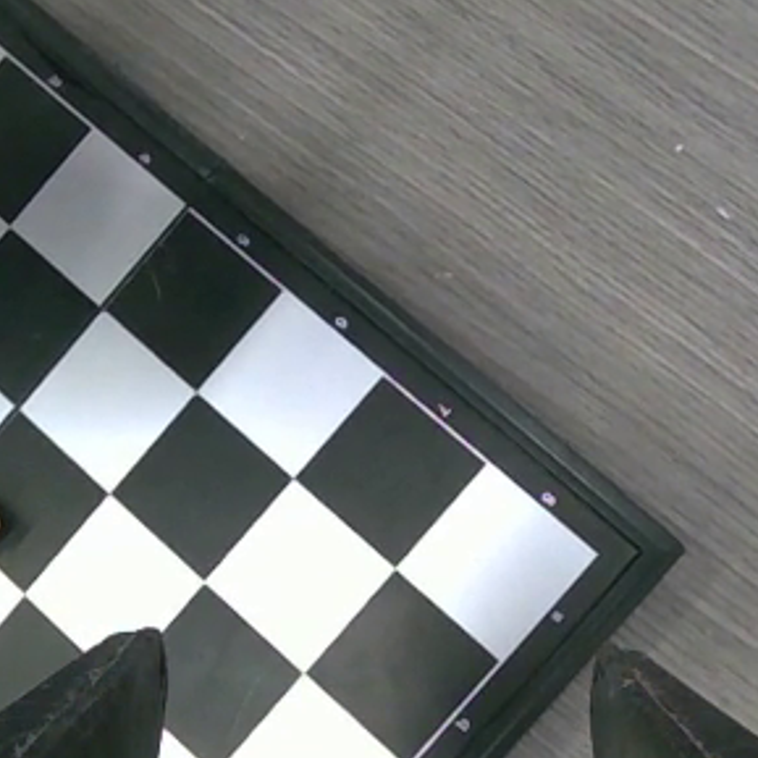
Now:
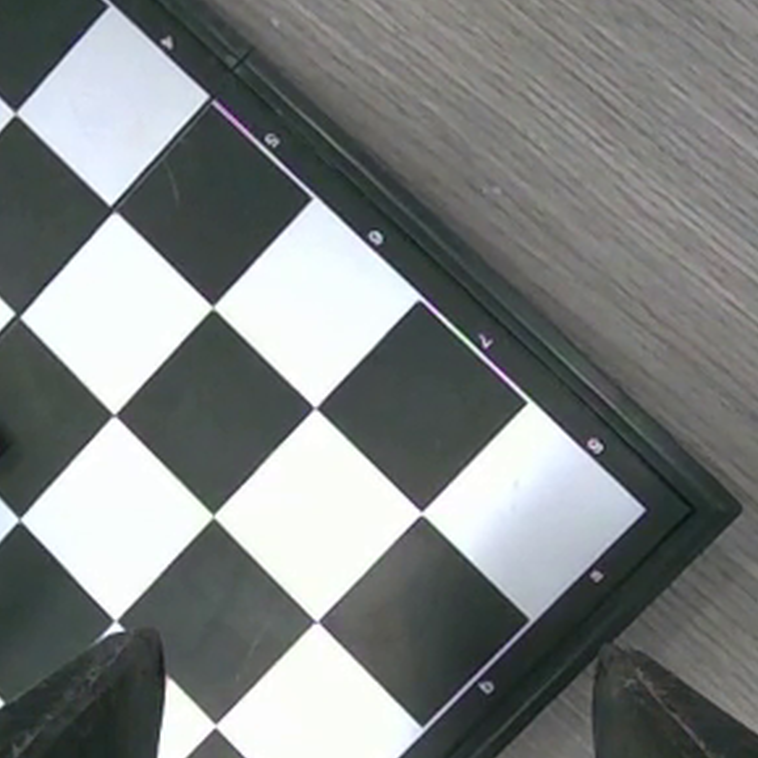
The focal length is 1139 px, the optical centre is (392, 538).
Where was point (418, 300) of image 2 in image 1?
[382, 376]
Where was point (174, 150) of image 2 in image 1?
[155, 253]
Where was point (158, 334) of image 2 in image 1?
[147, 419]
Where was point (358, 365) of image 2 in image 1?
[330, 438]
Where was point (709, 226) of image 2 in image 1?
[639, 299]
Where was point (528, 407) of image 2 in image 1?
[486, 468]
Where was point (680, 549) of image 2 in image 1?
[631, 588]
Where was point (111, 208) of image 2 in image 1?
[100, 308]
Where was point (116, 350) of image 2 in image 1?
[109, 435]
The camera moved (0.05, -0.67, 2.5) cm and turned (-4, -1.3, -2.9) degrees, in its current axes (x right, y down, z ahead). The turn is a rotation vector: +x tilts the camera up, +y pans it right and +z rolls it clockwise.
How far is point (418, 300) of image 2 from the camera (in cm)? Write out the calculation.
In image 1: (382, 376)
Lens distortion: small
Corrected for the turn = (382, 376) rotated by (4, 1.3, 2.9) degrees = (418, 294)
Disparity in y = 294 - 300 = -6 px, too small to triangulate
Estimated depth ≈ 26.5 cm
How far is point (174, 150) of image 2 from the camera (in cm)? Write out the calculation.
In image 1: (155, 253)
Lens distortion: small
Corrected for the turn = (155, 253) rotated by (4, 1.3, 2.9) degrees = (194, 157)
Disparity in x = 194 - 174 = 20 px
Pixels from centre = 194 - 392 = -198 px
Depth = (focal length × move right - pixels from centre × move ahead) / disparity = (1139 × 0.05 - (-198) × 2.5) / 20 = (56.95 - (-495)) / 20 = 551.95 / 20 = 27.6 cm
